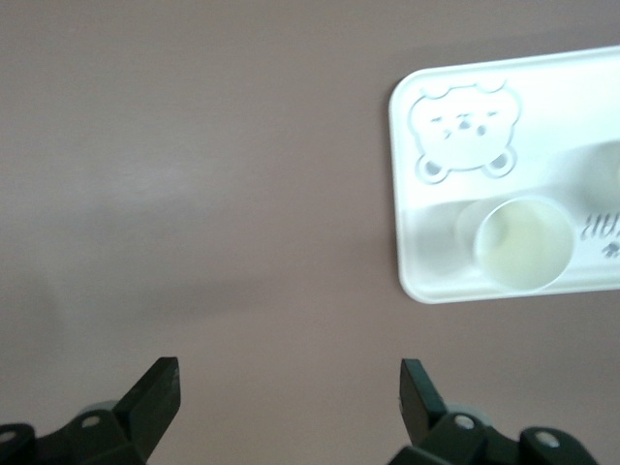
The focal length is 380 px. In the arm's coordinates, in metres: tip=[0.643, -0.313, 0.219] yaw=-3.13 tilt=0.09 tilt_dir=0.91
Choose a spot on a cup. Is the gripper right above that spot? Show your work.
Cup: pixel (517, 237)
Spot straight below the gripper: (314, 263)
Gap right in the picture ~ 0.200 m
Gap up in the picture ~ 0.024 m
Picture right, in the arm's axes = (cos(yaw), sin(yaw)) = (cos(-3.13), sin(-3.13)) = (-1.000, -0.012)
Picture up, in the arm's axes = (-sin(yaw), cos(yaw)) = (0.012, -1.000)
Move = gap right * picture right + gap up * picture up = 0.200 * (-1.000, -0.012) + 0.024 * (0.012, -1.000) = (-0.200, -0.026) m
Target = tip + move = (0.643, -0.313) + (-0.200, -0.026) = (0.443, -0.339) m
Distance to move = sqrt((-0.200)**2 + (-0.026)**2) = 0.202 m
Lined up (within 0.02 m)? 0.202 >= 0.02, so no
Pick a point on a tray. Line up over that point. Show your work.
Tray: pixel (524, 126)
Spot straight below the gripper: (314, 263)
Gap right in the picture ~ 0.199 m
Gap up in the picture ~ 0.130 m
Picture right, in the arm's axes = (cos(yaw), sin(yaw)) = (cos(-3.13), sin(-3.13)) = (-1.000, -0.012)
Picture up, in the arm's axes = (-sin(yaw), cos(yaw)) = (0.012, -1.000)
Move = gap right * picture right + gap up * picture up = 0.199 * (-1.000, -0.012) + 0.130 * (0.012, -1.000) = (-0.197, -0.132) m
Target = tip + move = (0.643, -0.313) + (-0.197, -0.132) = (0.446, -0.445) m
Distance to move = sqrt((-0.197)**2 + (-0.132)**2) = 0.237 m
Lined up before the move (within 0.02 m)? 0.237 >= 0.02, so no
